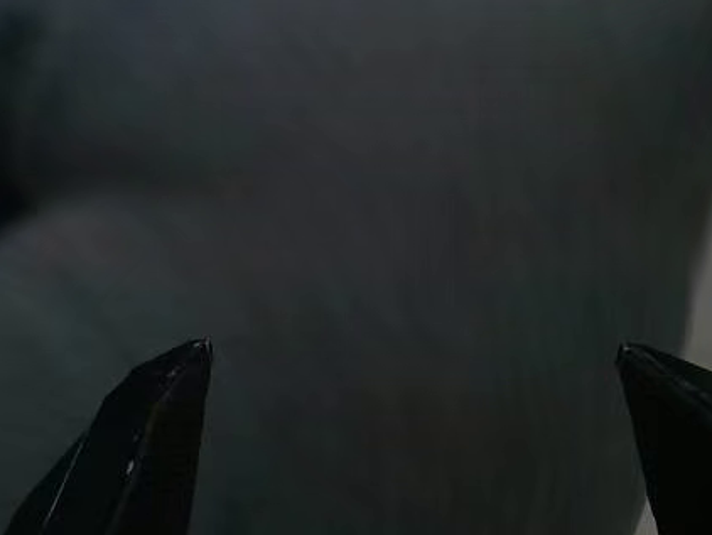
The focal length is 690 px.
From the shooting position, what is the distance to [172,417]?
0.300 feet

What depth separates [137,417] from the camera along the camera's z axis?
0.277ft

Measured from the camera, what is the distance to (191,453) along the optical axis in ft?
0.334

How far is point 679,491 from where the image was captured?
0.093 meters

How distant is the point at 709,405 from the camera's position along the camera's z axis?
8.7 cm

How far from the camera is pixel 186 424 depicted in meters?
0.098
